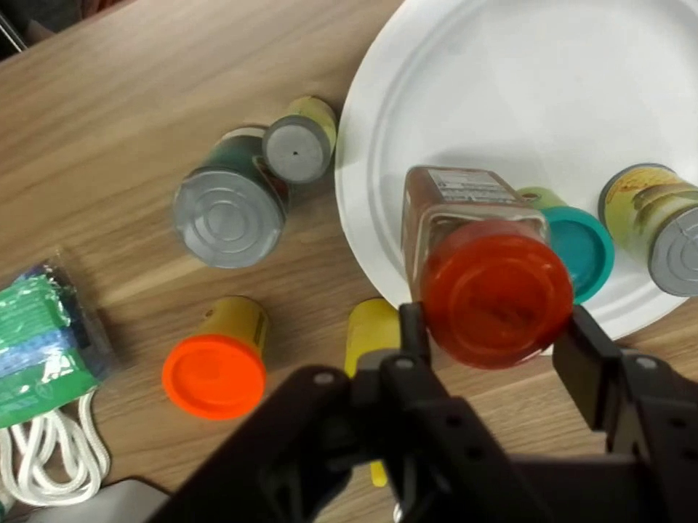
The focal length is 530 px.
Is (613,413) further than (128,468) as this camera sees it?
No

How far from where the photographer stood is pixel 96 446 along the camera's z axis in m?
0.370

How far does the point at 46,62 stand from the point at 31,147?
45mm

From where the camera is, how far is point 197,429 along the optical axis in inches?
14.46

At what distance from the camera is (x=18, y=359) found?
0.299 m

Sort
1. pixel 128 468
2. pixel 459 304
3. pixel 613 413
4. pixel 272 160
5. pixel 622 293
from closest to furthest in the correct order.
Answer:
pixel 613 413 → pixel 459 304 → pixel 272 160 → pixel 622 293 → pixel 128 468

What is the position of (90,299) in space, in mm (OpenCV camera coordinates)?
(-147, 22, 321)

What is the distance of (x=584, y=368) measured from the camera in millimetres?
138

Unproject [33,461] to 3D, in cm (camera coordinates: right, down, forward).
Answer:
(-20.1, 12.9, 36.2)

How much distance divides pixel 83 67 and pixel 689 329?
363mm

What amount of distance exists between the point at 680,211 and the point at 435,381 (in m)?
0.160

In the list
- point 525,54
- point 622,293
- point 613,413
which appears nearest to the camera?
point 613,413

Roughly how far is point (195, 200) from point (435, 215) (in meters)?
0.103

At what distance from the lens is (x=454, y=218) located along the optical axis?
0.166 meters

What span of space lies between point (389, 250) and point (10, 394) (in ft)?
0.720

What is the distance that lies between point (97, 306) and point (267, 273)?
0.103 metres

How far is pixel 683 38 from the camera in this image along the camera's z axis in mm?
231

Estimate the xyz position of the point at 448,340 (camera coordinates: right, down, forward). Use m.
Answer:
(0.029, 0.023, 0.152)

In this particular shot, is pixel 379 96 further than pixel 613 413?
Yes

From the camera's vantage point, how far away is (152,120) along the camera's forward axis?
0.273m

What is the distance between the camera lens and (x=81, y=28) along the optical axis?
0.839 feet

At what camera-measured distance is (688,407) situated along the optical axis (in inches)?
3.78

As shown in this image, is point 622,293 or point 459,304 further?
point 622,293
